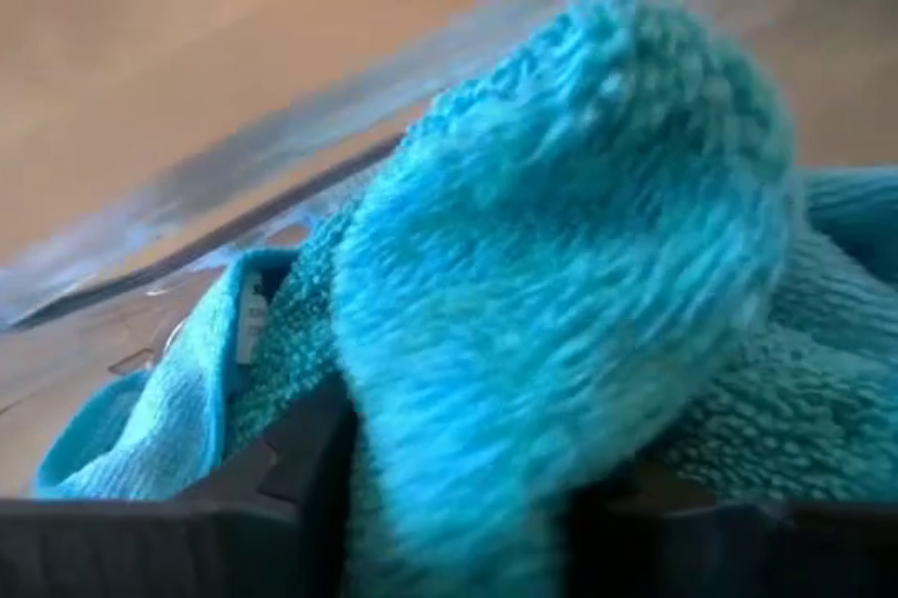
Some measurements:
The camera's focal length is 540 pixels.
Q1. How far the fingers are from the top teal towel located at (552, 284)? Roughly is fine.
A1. 5 centimeters

